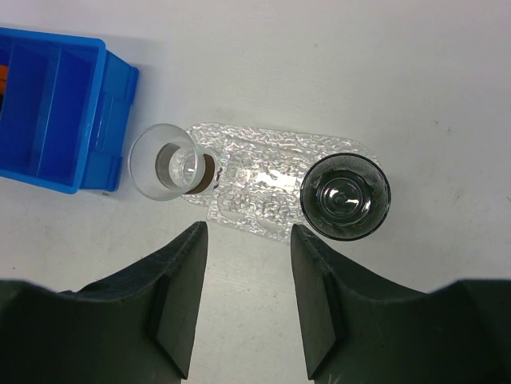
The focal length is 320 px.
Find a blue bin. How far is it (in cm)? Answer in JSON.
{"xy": [69, 90], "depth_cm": 45.6}
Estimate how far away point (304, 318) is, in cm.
11.3
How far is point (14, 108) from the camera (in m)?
0.47
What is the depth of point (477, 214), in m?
0.37
